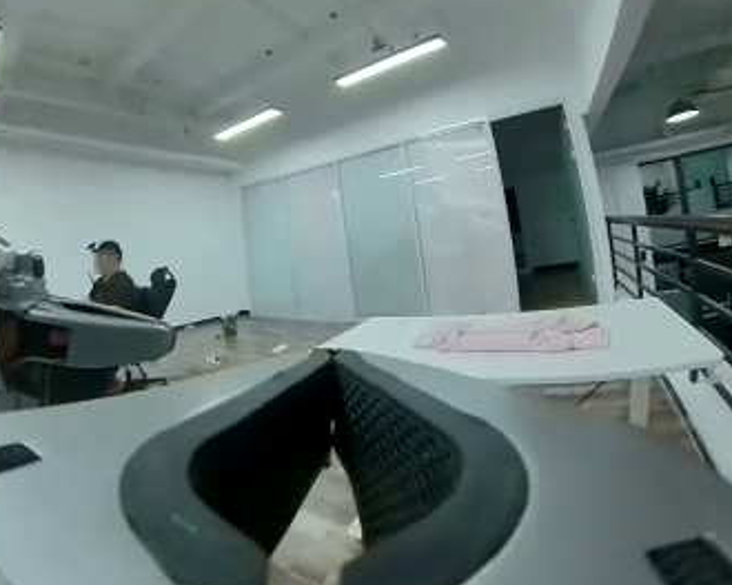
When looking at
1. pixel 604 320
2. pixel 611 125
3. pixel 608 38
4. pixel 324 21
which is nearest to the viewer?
pixel 604 320

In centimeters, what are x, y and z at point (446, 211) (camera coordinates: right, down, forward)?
(97.2, -92.5, 388.5)

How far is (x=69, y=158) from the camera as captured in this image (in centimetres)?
310.3

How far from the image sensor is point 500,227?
12.002 ft

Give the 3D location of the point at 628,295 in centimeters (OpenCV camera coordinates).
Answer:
(269.8, 17.8, 312.3)

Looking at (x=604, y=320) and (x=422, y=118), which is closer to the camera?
(x=604, y=320)

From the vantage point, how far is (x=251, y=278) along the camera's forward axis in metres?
5.413

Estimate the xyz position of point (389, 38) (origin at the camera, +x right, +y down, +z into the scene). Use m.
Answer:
(0.345, -2.974, 3.257)

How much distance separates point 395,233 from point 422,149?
3.627 feet

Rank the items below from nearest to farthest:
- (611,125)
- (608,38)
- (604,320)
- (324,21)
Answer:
(604,320), (608,38), (324,21), (611,125)

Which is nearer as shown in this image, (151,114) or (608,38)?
(608,38)

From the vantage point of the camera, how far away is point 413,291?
427.1 cm

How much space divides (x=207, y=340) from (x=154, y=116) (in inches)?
123.83

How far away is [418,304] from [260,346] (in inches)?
76.27

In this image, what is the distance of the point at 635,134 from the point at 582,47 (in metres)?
3.243

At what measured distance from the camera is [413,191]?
4.000 m

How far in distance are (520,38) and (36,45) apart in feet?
19.014

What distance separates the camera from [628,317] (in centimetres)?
94.9

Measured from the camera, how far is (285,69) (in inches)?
138.11

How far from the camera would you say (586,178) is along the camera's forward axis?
10.009 ft

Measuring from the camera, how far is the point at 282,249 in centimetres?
502.0

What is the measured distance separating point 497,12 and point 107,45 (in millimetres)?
4710
